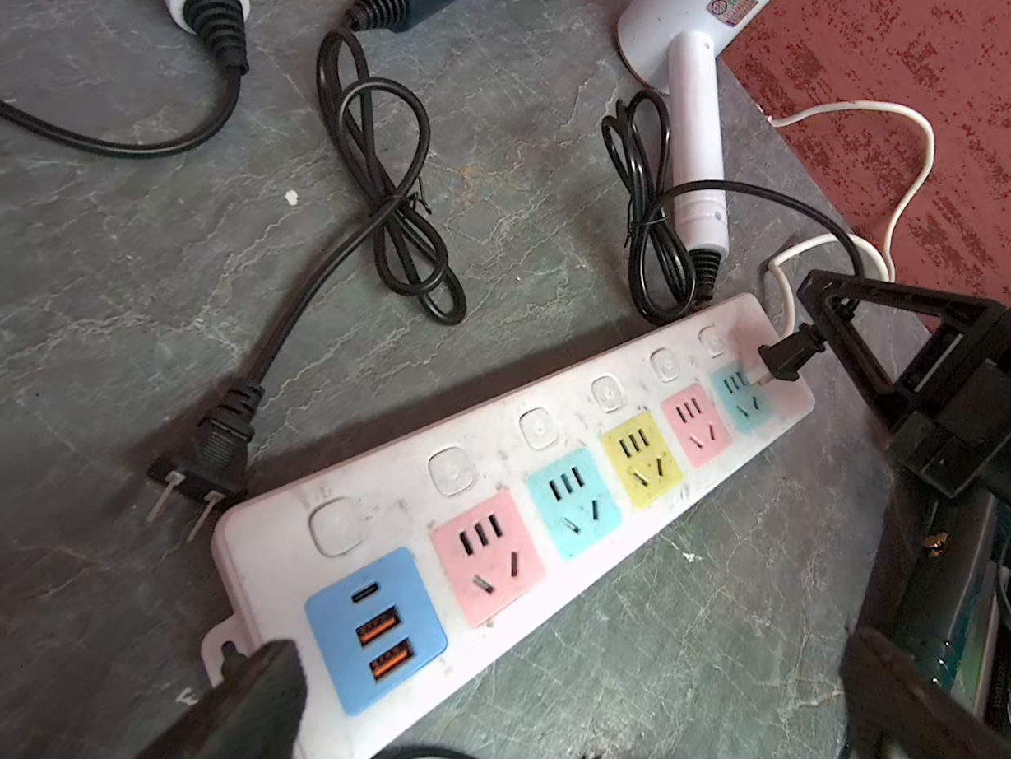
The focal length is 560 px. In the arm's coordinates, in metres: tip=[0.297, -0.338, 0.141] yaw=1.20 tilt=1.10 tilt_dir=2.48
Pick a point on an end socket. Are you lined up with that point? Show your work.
End socket: at (739, 394)
Where the gripper would land if lowered vertically: (411, 687)
Offset right in the picture ≈ 0.159 m
Offset up in the picture ≈ 0.132 m
Picture right, in the arm's axes = (cos(yaw), sin(yaw)) = (cos(1.20), sin(1.20)) = (0.362, 0.932)
Picture up, in the arm's axes = (-sin(yaw), cos(yaw)) = (-0.932, 0.362)
Move = offset right × picture right + offset up × picture up = 0.159 × (0.362, 0.932) + 0.132 × (-0.932, 0.362) = (-0.065, 0.196) m
Goal = tip + move = (0.297, -0.338) + (-0.065, 0.196) = (0.232, -0.142) m
Distance to move = √((-0.065)² + 0.196²) = 0.206 m
Lined up (within 0.02 m)? 0.206 ≥ 0.02, so no
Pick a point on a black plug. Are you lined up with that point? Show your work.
Black plug: at (782, 357)
Where the gripper would land if lowered vertically: (411, 687)
Offset right in the picture ≈ 0.165 m
Offset up in the picture ≈ 0.141 m
Picture right, in the arm's axes = (cos(yaw), sin(yaw)) = (cos(1.20), sin(1.20)) = (0.362, 0.932)
Picture up, in the arm's axes = (-sin(yaw), cos(yaw)) = (-0.932, 0.362)
Move = offset right × picture right + offset up × picture up = 0.165 × (0.362, 0.932) + 0.141 × (-0.932, 0.362) = (-0.072, 0.205) m
Goal = tip + move = (0.297, -0.338) + (-0.072, 0.205) = (0.225, -0.133) m
Distance to move = √((-0.072)² + 0.205²) = 0.217 m
Lined up (within 0.02 m)? 0.217 ≥ 0.02, so no
